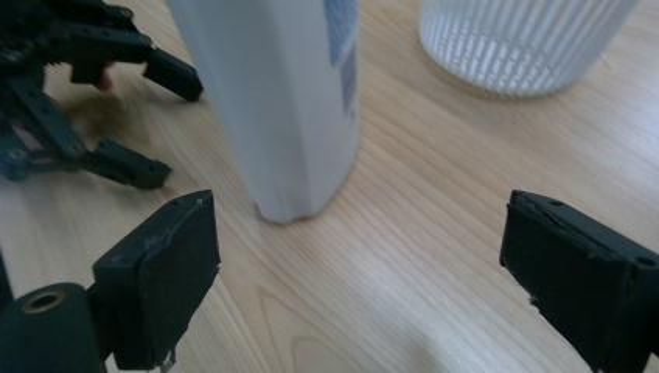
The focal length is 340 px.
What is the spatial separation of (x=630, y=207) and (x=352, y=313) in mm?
160

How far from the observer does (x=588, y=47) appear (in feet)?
0.647

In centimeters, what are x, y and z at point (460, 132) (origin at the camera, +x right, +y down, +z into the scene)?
(8.5, -3.4, 21.9)

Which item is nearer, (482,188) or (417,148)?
(482,188)

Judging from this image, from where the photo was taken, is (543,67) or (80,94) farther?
(80,94)

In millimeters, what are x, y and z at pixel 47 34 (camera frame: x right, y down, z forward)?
(-154, -83, 183)

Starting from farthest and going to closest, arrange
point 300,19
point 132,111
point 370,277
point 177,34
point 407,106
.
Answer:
point 177,34
point 132,111
point 407,106
point 370,277
point 300,19

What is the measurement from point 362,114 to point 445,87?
65 mm

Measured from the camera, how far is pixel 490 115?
22.5cm

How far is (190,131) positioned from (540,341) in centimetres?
23.8

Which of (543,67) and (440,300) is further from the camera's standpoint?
(543,67)

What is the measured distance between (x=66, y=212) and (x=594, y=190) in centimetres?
31.2

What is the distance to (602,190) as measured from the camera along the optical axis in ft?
0.614

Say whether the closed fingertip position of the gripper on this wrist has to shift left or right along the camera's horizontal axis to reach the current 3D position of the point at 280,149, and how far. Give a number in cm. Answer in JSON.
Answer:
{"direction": "left", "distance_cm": 3.0}

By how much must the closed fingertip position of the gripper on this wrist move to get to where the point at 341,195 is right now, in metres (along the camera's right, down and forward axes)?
(-0.002, -0.001, 0.086)

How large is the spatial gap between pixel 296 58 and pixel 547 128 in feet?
0.592

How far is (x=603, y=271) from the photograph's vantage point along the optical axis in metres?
0.063

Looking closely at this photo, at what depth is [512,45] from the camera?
20.0cm

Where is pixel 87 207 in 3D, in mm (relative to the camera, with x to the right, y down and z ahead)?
(-149, 13, 208)

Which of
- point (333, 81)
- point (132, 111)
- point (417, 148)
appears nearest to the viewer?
point (333, 81)

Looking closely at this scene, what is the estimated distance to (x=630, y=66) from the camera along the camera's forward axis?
244 millimetres

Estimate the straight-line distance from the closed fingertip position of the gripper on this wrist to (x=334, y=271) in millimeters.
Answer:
71

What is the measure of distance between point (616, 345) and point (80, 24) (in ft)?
0.925

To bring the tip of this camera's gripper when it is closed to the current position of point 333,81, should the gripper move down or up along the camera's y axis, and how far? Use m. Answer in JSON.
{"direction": "up", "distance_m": 0.051}

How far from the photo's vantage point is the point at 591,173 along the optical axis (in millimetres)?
194

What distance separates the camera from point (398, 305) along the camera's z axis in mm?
161

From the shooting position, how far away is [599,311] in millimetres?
65
